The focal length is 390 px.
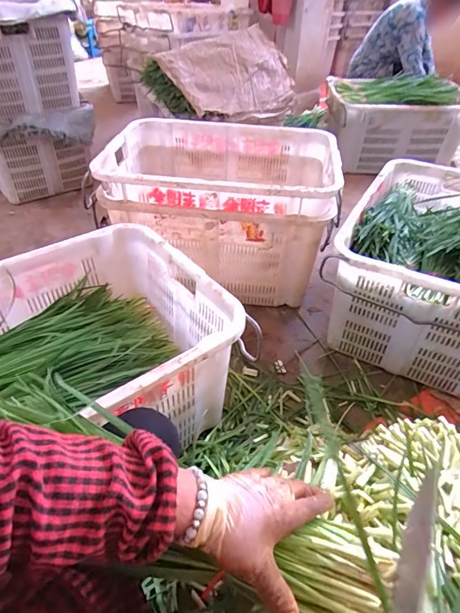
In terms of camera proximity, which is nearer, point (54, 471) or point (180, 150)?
point (54, 471)

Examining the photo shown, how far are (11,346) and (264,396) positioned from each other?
1.975 feet

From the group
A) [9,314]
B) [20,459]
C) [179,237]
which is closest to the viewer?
[20,459]

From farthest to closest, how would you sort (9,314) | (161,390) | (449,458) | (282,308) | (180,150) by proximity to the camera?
(180,150) → (282,308) → (9,314) → (161,390) → (449,458)

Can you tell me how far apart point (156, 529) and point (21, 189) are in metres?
1.697

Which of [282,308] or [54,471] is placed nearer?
[54,471]

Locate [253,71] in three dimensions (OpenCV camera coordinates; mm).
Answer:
(108, -1083, 1811)

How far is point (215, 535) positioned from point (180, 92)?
181.7 cm

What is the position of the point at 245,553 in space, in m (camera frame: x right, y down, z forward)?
(0.013, 0.208, 0.330)

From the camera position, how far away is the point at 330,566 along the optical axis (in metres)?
0.376

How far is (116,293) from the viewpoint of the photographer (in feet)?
3.332

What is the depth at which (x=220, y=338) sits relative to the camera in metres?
0.689

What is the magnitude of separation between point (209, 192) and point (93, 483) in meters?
0.855

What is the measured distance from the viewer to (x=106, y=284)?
99.9 cm

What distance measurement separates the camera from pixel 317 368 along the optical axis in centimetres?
111.0

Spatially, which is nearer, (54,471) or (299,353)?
(54,471)

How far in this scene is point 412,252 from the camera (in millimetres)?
1055

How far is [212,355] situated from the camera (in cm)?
69.8

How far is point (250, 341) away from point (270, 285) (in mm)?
203

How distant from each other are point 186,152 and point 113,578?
4.366 ft

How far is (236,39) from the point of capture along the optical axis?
215.7cm

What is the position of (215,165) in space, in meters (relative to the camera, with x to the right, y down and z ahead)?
(-0.053, -0.529, 1.471)

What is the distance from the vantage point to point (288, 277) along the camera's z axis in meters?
1.222
